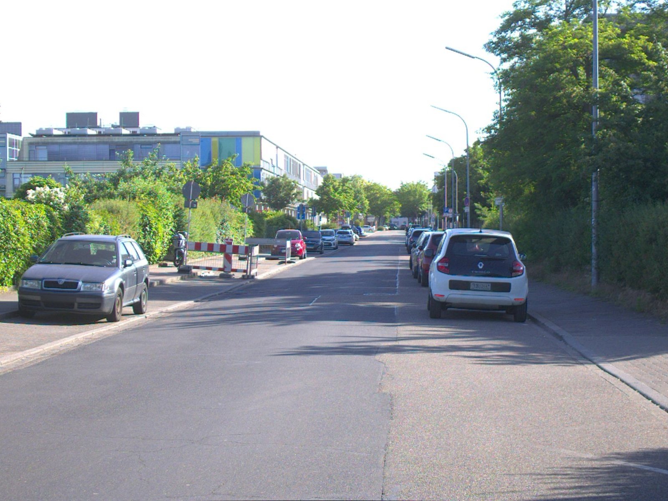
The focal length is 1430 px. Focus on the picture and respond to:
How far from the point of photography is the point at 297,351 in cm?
1744

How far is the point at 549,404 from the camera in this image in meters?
12.7

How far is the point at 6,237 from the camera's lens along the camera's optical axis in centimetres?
2945

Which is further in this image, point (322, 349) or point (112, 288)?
point (112, 288)

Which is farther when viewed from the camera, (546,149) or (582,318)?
(546,149)

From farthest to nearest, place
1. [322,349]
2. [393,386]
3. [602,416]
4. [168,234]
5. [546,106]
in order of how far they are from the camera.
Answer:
[168,234] → [546,106] → [322,349] → [393,386] → [602,416]

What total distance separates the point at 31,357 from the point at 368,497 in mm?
10064

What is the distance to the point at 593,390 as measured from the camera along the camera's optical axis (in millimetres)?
14109

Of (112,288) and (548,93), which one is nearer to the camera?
(112,288)

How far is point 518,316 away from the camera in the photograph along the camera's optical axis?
24.3 metres

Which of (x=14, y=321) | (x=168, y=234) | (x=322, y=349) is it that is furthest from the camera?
(x=168, y=234)

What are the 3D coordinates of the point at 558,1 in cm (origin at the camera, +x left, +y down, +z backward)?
(-640, -706, -4087)

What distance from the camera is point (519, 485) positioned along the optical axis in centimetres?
845

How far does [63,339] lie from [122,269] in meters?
4.78

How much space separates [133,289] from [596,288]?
1194cm

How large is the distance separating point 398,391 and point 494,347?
6.01 m

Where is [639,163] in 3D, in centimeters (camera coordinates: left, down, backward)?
(-609, -172, -2862)

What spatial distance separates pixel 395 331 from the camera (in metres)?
21.5

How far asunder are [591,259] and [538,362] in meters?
16.9

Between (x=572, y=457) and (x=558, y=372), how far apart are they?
21.5 feet

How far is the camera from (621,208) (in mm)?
33882

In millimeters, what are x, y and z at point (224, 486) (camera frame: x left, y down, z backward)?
(630, 1347, -8207)

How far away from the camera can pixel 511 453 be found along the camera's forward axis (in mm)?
9747
